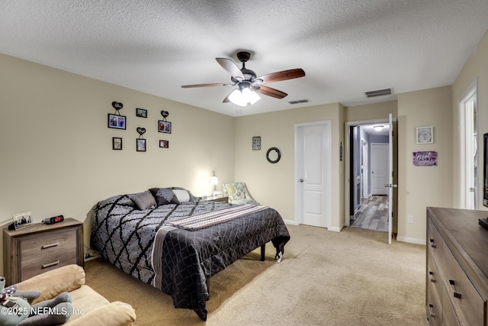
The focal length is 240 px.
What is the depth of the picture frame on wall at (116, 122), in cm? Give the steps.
Endpoints: (107, 121), (126, 121)
Real size ~ 28.6 cm
Apparent size = 126 - 107 = 19 px
Distance = focal length * real size / apparent size = 240 * 28.6 / 19 = 361.3 cm
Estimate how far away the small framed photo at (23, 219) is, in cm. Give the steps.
Endpoints: (12, 221), (31, 216)
Real size ~ 22.1 cm
Apparent size = sqrt((31 - 12)**2 + (221 - 216)**2) = 20 px
Distance = focal length * real size / apparent size = 240 * 22.1 / 20 = 265.2 cm
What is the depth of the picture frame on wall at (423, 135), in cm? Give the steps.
Endpoints: (425, 126), (425, 144)
Real size ~ 27.6 cm
Apparent size = 144 - 126 = 18 px
Distance = focal length * real size / apparent size = 240 * 27.6 / 18 = 368.0 cm
